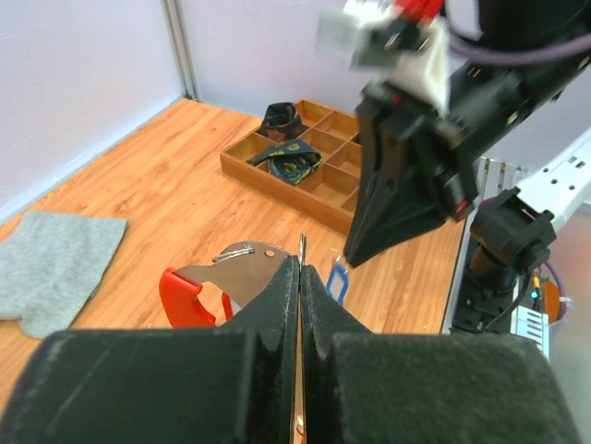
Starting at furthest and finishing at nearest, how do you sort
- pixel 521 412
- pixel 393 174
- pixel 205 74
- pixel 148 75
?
pixel 205 74 → pixel 148 75 → pixel 393 174 → pixel 521 412

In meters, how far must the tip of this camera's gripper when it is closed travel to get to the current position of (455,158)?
0.131

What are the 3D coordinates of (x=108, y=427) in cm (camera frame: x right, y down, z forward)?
(-1.6, 1.7, 2.9)

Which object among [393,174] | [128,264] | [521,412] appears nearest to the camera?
[521,412]

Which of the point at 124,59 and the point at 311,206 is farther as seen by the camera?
the point at 124,59

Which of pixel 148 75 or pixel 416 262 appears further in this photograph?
pixel 148 75

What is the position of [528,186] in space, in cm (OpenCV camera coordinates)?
(26.9, -4.6, 42.3)

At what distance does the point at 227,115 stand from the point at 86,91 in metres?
0.290

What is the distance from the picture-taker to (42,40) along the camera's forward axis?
1.952ft

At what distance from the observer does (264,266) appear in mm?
153

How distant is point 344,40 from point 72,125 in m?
0.692

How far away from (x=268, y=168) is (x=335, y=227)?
0.165m

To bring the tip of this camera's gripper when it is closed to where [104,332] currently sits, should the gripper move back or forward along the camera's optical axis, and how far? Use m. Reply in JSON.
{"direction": "back", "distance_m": 0.115}

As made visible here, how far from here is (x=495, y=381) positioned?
32 mm

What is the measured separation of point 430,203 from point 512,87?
0.086 m

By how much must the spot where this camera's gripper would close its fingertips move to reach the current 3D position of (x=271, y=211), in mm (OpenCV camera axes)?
(-52, -43, 478)

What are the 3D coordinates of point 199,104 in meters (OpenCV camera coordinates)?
(-0.248, -0.294, 0.881)

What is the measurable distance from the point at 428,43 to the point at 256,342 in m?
0.188

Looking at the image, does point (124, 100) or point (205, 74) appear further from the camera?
point (205, 74)

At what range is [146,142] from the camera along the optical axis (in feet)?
2.519

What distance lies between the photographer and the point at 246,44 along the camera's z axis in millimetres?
796

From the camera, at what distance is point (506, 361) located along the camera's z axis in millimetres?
33

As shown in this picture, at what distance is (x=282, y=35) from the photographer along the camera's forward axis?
746 mm

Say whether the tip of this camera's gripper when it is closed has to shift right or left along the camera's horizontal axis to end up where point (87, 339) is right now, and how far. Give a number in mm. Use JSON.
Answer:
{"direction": "left", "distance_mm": 20}

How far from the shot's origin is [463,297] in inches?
19.86

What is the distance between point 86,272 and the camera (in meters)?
0.521

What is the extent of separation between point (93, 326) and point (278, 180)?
344mm
